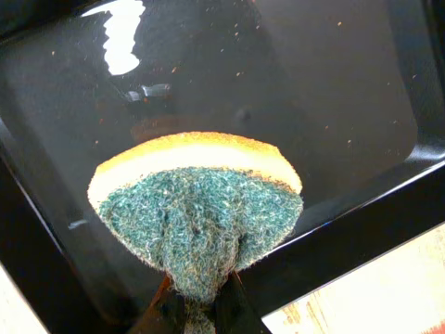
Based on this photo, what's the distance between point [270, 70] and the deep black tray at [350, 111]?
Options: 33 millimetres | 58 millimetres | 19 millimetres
58 millimetres
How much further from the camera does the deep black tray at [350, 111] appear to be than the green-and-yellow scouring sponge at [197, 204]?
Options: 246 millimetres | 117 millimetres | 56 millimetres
117 millimetres
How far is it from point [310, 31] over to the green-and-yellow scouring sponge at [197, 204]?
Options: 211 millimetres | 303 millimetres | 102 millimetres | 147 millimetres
147 millimetres
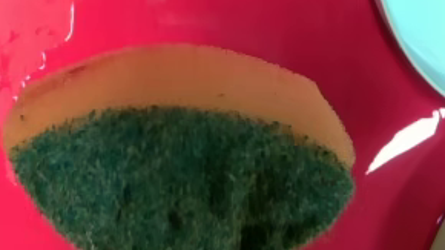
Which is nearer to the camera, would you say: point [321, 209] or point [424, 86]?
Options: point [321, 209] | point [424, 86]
point [321, 209]
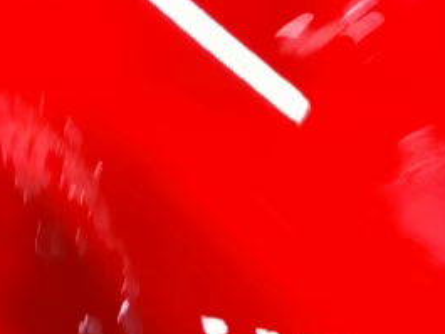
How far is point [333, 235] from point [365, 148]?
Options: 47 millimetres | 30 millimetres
30 millimetres
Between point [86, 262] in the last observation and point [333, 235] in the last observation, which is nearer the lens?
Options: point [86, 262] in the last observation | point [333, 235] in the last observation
point [333, 235] in the last observation
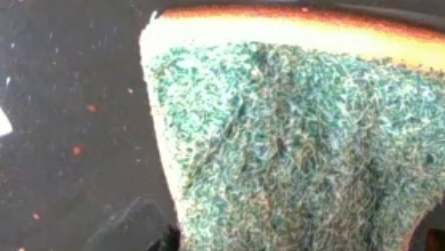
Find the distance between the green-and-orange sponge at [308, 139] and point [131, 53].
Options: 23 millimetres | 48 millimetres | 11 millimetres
48 millimetres
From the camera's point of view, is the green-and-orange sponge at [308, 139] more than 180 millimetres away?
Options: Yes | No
No
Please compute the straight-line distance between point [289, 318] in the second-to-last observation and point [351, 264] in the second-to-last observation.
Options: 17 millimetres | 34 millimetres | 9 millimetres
34 millimetres
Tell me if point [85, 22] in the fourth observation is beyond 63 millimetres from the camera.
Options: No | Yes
Yes
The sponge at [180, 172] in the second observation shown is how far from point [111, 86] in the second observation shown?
18 millimetres
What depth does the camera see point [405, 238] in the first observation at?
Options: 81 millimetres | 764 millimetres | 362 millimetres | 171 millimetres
171 millimetres
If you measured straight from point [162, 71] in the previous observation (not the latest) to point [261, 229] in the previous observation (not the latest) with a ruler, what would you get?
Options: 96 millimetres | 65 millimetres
65 millimetres
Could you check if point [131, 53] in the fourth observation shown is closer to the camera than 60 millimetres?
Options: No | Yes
No
